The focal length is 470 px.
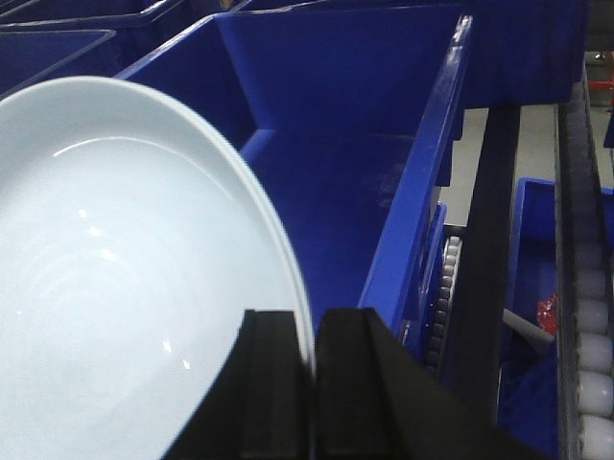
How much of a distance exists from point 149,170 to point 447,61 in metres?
0.34

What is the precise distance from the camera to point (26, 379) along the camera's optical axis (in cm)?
17.1

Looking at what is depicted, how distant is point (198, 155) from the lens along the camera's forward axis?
15.0 cm

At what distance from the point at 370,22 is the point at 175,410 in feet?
1.69

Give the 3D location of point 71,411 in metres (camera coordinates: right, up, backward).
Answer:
(-0.081, -0.069, -0.165)

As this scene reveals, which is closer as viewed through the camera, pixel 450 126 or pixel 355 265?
pixel 450 126

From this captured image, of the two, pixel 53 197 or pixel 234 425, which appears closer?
pixel 234 425

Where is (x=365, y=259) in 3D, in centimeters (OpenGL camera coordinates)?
(5.8, -4.6, -47.5)

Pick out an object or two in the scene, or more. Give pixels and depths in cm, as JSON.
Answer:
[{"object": "plate", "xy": [125, 287], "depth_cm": 16.8}, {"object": "blue crate", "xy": [364, 143], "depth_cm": 64.1}, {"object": "roller track", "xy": [590, 316], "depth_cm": 38.9}, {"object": "dark rail", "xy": [484, 239], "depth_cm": 44.7}]

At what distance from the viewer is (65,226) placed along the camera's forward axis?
175 mm

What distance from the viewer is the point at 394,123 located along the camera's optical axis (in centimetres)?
62.2

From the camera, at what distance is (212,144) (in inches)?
5.25

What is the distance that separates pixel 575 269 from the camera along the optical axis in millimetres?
430

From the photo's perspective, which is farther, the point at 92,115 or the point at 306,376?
the point at 92,115

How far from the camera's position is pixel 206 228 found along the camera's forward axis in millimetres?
158

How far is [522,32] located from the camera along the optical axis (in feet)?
1.83

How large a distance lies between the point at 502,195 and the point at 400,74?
0.649 feet

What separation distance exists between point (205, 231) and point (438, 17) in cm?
47.7
